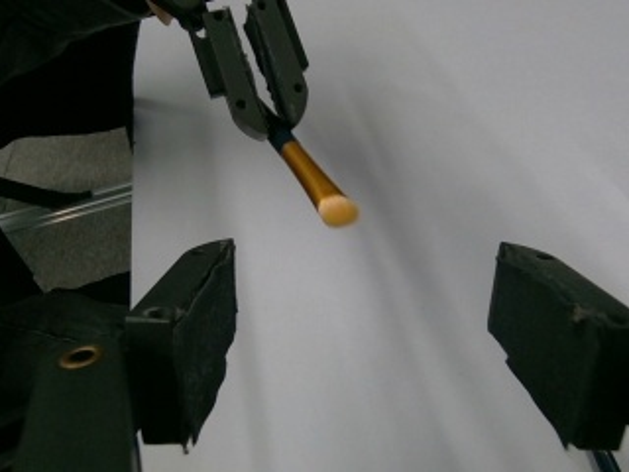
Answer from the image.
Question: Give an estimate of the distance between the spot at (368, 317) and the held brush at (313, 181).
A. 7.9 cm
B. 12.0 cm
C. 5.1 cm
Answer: B

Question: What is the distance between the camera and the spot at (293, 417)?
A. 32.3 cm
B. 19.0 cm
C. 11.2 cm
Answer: B

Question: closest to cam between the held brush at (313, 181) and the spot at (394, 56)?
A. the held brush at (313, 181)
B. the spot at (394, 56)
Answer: A

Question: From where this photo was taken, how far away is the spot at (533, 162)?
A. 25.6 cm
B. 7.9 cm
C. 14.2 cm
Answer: A

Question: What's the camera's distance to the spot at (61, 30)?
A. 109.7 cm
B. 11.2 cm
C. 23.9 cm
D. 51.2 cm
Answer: C

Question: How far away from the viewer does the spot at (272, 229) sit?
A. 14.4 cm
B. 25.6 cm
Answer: B

